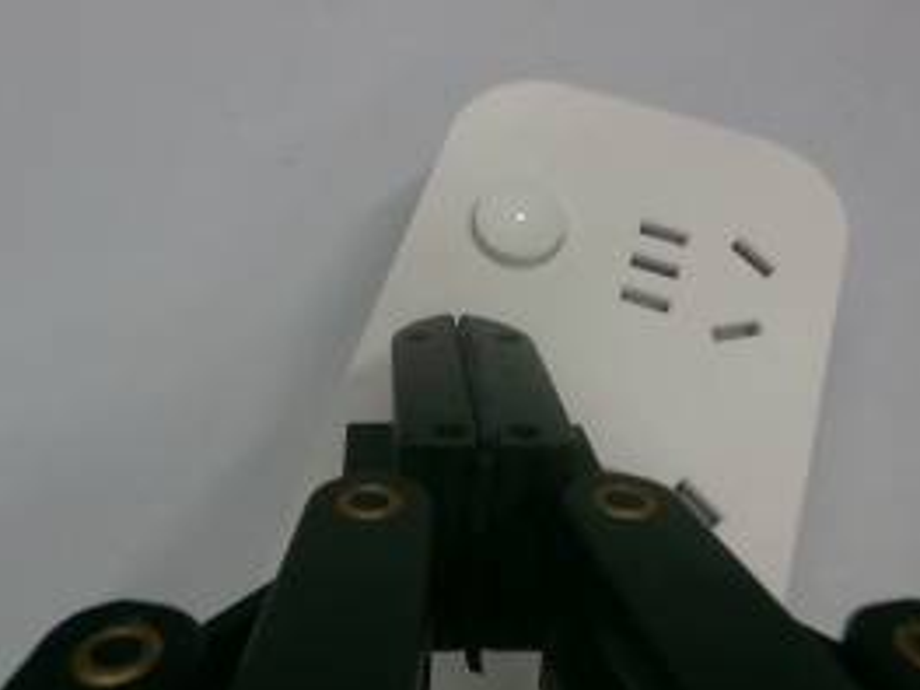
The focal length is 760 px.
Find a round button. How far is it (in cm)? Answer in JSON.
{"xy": [519, 211], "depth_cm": 12.2}
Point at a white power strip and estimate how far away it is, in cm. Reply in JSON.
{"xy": [645, 246], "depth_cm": 12.2}
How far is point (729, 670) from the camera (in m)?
0.053
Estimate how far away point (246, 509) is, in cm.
13.7
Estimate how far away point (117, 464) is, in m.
0.140
